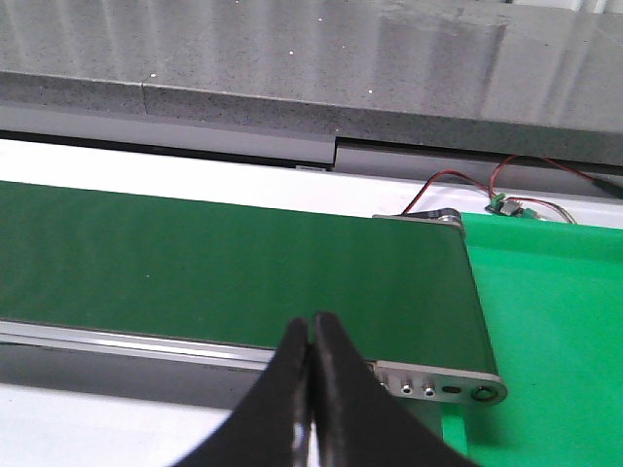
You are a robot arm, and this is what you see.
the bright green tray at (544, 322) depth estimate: 16.3 inches.
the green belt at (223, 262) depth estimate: 14.2 inches.
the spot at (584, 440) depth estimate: 13.0 inches.
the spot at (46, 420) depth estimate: 12.7 inches.
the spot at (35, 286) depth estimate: 12.9 inches.
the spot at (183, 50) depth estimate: 25.5 inches.
